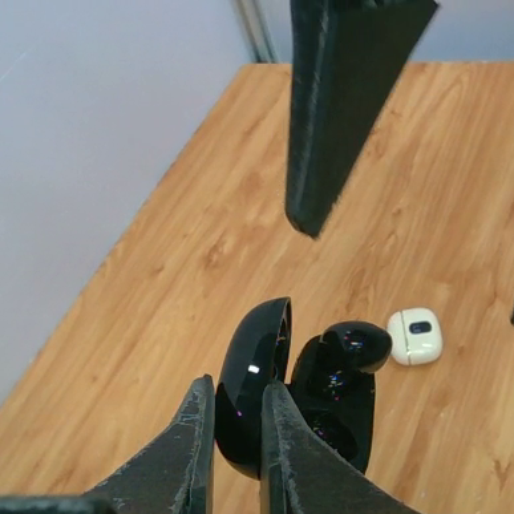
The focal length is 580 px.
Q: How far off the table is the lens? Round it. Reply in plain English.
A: It's 46 cm up.
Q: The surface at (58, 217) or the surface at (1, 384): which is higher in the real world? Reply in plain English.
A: It's the surface at (58, 217).
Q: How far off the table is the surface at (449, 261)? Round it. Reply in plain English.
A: It's 0 cm up.
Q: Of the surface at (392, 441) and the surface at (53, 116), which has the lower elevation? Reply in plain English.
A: The surface at (392, 441) is lower.
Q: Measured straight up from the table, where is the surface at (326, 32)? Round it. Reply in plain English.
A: Its height is 40 cm.
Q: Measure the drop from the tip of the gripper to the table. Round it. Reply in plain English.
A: The drop is 33 cm.
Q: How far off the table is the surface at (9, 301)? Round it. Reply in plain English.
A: It's 7 cm up.
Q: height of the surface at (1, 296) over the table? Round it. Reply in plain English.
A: Its height is 8 cm.
